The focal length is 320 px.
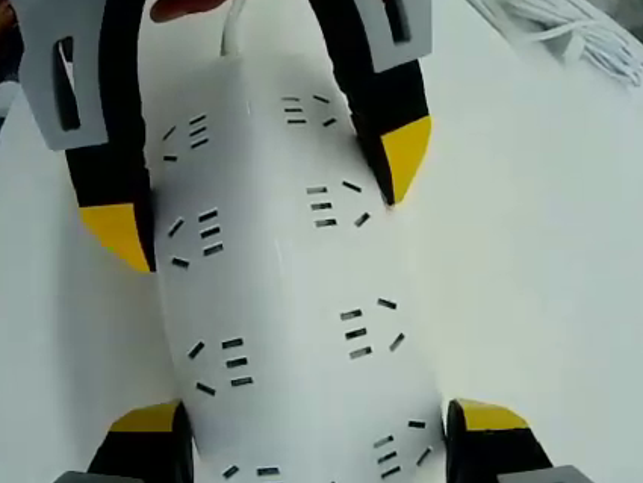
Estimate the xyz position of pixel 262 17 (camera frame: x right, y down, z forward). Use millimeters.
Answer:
(-40, -158, 181)

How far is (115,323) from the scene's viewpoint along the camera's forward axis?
121 mm

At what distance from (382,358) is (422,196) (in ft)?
0.272

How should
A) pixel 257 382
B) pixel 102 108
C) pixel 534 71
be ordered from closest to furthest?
pixel 102 108 → pixel 257 382 → pixel 534 71

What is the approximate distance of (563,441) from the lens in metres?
0.116

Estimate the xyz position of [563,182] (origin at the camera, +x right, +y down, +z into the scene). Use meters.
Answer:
(0.157, -0.042, 0.162)

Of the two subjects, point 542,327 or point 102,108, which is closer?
point 102,108

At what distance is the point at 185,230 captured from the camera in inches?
4.35

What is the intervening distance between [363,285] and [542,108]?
0.663ft

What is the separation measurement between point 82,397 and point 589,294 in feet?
0.933

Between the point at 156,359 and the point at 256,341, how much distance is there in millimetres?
58

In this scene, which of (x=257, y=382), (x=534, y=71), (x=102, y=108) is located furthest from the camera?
(x=534, y=71)

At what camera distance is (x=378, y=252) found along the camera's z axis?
11.3cm

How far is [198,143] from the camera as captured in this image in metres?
0.119

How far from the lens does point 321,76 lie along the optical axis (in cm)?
13.5

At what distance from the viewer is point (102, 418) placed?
0.107m

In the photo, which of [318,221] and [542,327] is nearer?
[318,221]

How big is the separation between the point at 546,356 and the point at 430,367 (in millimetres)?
85

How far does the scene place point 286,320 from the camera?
9.8cm

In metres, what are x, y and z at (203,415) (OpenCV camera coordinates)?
(-0.041, 0.059, 0.093)

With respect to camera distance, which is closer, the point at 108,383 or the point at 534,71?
the point at 108,383

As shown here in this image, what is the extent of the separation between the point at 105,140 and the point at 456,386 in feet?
0.537

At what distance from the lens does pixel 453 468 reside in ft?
0.230
